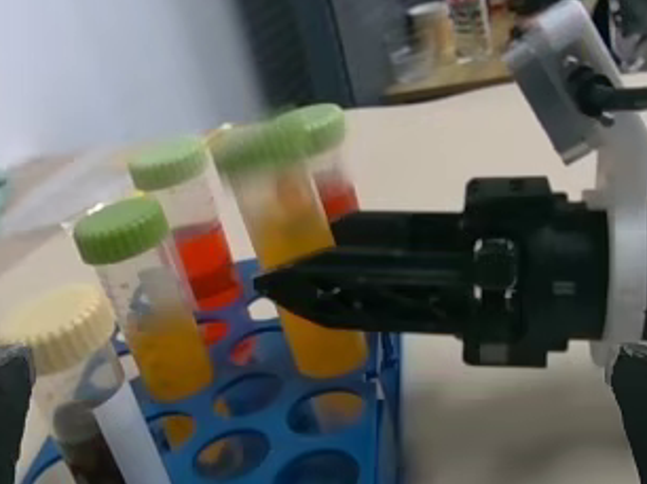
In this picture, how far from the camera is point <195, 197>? Around 0.36 m.
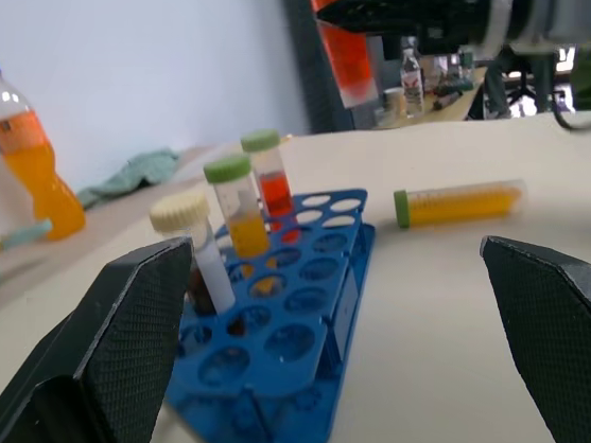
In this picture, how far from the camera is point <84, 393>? Around 0.06 m.
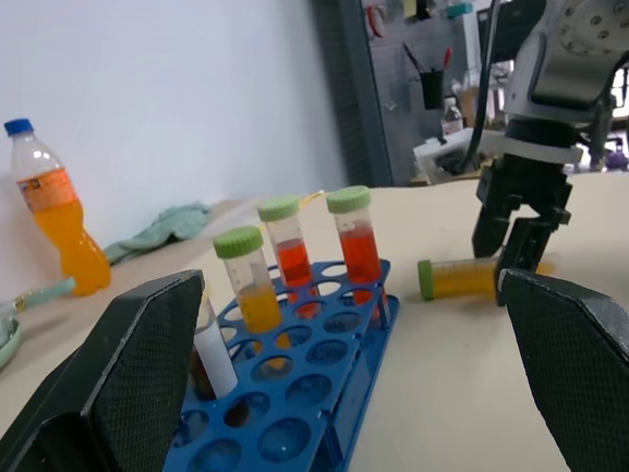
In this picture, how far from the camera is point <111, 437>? Around 0.06 m.
